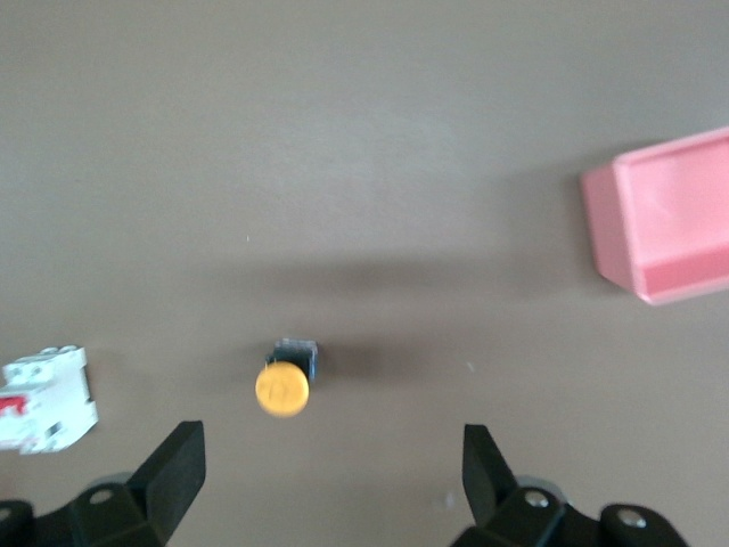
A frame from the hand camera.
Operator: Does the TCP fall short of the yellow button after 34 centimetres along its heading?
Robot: no
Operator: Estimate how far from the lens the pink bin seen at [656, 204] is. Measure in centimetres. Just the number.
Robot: 37.8
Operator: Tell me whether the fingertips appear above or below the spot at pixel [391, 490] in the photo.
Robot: above
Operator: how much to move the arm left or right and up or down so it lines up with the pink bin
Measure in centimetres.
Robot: right: 26.3, then up: 9.5
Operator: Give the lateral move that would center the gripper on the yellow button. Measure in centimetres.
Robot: left: 4.9
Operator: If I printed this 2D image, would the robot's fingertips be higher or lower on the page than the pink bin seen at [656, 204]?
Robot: lower
